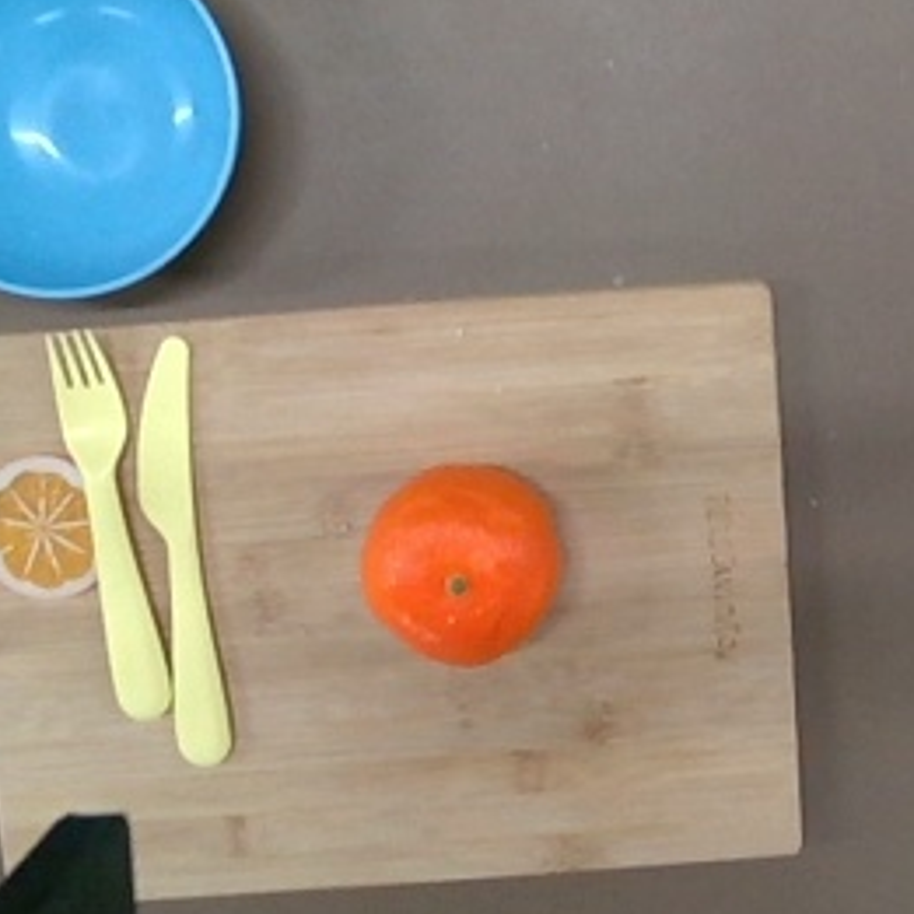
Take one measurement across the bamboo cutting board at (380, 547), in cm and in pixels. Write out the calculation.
True size ≈ 23.3 cm
Edges: (365, 308), (403, 881)
Size in the image = sqrt((403 - 365)^2 + (881 - 308)^2) = 574 px
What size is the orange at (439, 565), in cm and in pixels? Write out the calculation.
True size ≈ 7.1 cm
Edges: (362, 565), (562, 565)
Size in the image = 562 - 362 = 200 px
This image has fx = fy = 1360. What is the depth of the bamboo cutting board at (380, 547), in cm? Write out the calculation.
Distance from the camera = focal length * true size / size in the image = 1360 * 23.3 / 574 = 55.2 cm
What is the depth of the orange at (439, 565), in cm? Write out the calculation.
Distance from the camera = focal length * true size / size in the image = 1360 * 7.1 / 200 = 48.3 cm
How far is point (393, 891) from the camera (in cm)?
55.9
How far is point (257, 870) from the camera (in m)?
0.55
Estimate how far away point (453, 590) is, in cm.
47.9
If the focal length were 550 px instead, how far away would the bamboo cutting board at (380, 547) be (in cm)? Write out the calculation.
Distance from the camera = focal length * true size / size in the image = 550 * 23.3 / 574 = 22.3 cm
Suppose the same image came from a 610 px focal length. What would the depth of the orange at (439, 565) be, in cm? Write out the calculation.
Distance from the camera = focal length * true size / size in the image = 610 * 7.1 / 200 = 21.7 cm
